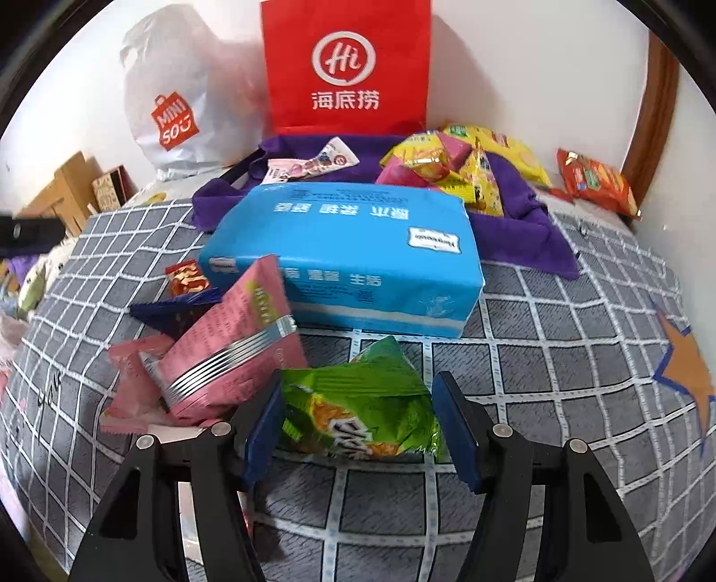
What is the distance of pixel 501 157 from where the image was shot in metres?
0.302

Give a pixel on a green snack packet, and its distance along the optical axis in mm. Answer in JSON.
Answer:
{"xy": [358, 412], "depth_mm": 93}

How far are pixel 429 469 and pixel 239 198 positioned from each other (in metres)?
0.240

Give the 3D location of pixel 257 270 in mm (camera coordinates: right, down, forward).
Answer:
(-50, -16, 122)

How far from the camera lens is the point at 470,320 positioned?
17.2 centimetres

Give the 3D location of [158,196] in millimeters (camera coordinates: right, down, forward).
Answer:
(-323, -170, 321)

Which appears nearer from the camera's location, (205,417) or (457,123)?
(205,417)

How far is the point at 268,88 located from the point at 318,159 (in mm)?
193

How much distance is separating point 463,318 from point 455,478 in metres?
0.083

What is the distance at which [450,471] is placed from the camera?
0.363 ft

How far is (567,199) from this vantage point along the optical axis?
31.8 cm

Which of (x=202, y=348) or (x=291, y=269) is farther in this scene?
(x=291, y=269)

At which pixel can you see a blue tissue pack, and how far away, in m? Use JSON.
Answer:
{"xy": [349, 251], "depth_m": 0.129}

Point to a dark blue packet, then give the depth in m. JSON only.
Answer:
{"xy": [179, 314], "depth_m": 0.115}

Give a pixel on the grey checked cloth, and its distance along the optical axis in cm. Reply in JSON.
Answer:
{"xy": [560, 358], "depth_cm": 14.9}

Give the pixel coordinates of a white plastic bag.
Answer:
(179, 99)

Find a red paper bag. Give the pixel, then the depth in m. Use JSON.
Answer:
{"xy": [345, 67], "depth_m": 0.262}

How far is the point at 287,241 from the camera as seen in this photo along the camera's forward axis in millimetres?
134

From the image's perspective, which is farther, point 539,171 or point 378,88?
point 539,171

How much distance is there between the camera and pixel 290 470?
11.0cm

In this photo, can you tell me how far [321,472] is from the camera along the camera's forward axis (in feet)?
0.363

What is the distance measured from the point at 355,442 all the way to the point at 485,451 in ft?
0.167

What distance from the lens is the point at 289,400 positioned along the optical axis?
10.2cm
